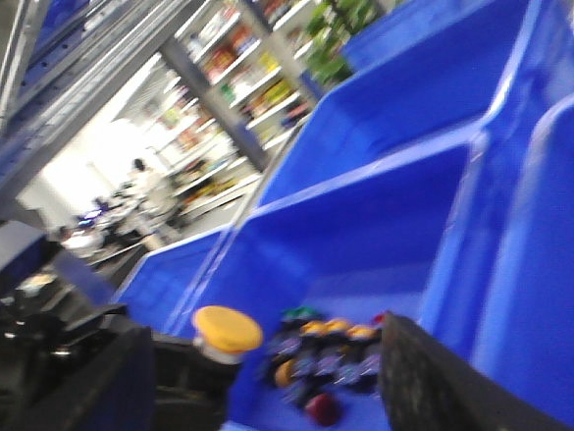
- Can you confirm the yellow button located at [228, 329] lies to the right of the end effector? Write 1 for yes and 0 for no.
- 0
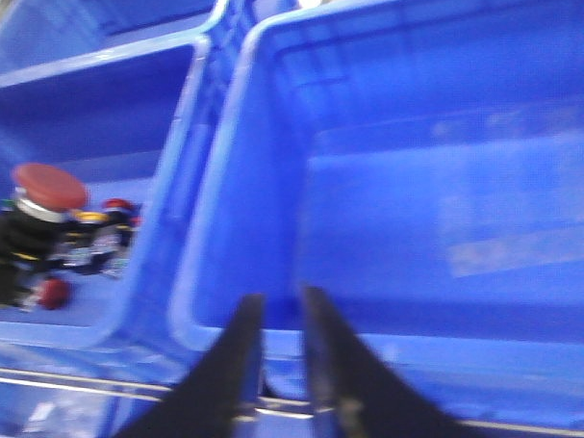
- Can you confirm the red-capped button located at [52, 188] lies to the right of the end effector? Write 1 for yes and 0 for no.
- 0
